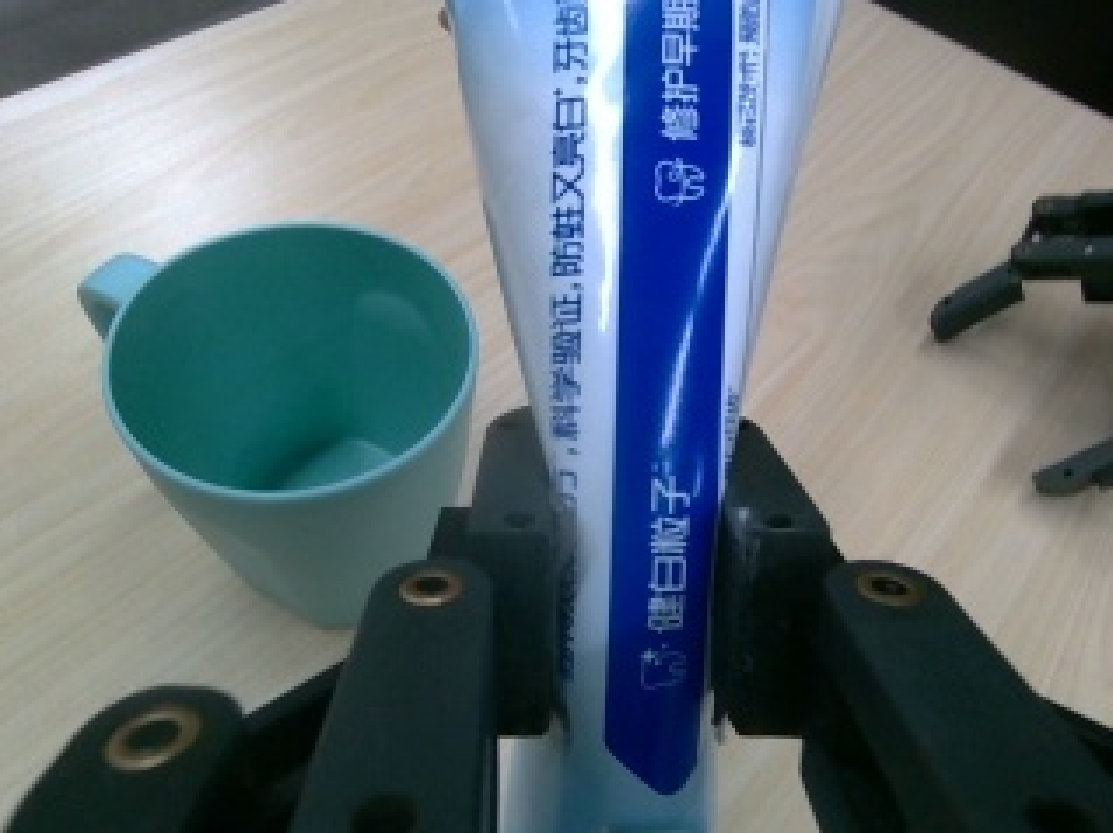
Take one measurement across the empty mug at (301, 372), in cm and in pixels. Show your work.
Physical span ≈ 8.8 cm
Edge pixels: (169, 499), (425, 255)
Span in the image = √((425 − 169)² + (499 − 255)²) = 354 px
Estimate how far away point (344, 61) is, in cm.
43.0
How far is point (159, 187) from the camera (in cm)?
35.3
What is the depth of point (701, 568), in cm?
8.5
